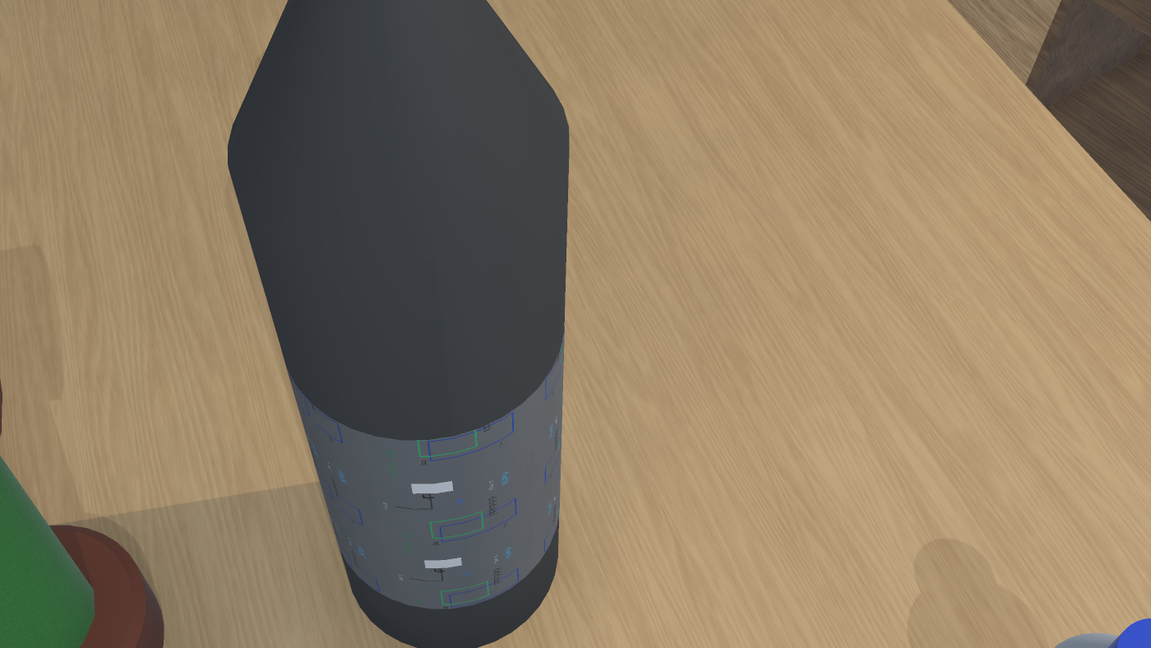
(1) How much farther from the camera is the surface at <531, 610> than the surface at <486, 513>?
(A) 15 cm
(B) 5 cm
(C) 9 cm
Solution: C
(2) How much farther from the camera is the surface at <578, 161> than the surface at <46, 502>?
(A) 23 cm
(B) 14 cm
(C) 8 cm
Solution: B
(3) How much farther from the camera is the surface at <662, 512> than the surface at <525, 410>?
(A) 7 cm
(B) 10 cm
(C) 15 cm
(D) 5 cm
Solution: C
(4) Let me know the depth of the surface at <12, 513>.
(A) 86 cm
(B) 56 cm
(C) 36 cm
(D) 23 cm
Solution: C
(5) Between the surface at <486, 513> and the surface at <46, 502>, what's the distance?
(A) 23 cm
(B) 7 cm
(C) 12 cm
(D) 43 cm
Solution: A
(6) Estimate the true distance between the surface at <531, 610> and the surface at <578, 161>.
(A) 26 cm
(B) 117 cm
(C) 55 cm
(D) 247 cm
Solution: A
